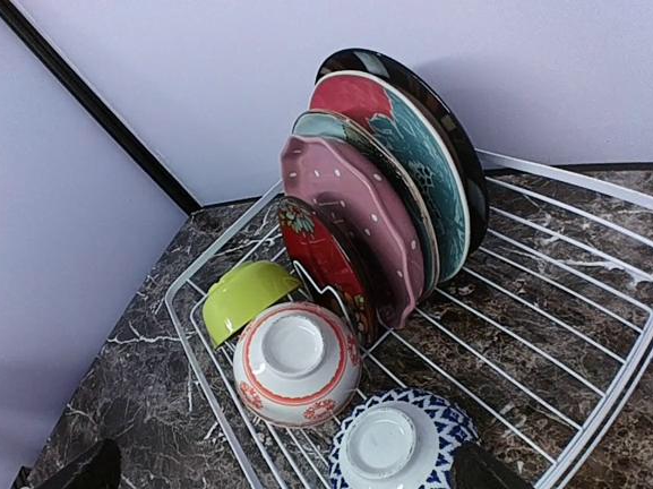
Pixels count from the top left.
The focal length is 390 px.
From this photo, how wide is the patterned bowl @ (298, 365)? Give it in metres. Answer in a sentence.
For the patterned bowl @ (298, 365), the width is 0.104 metres.
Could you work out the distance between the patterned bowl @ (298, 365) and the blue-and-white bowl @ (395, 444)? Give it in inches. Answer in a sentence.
Between the patterned bowl @ (298, 365) and the blue-and-white bowl @ (395, 444), the distance is 3.7 inches.
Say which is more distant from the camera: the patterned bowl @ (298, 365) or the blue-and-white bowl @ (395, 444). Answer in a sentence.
Ranking the patterned bowl @ (298, 365) and the blue-and-white bowl @ (395, 444) by depth, the farther comes out as the patterned bowl.
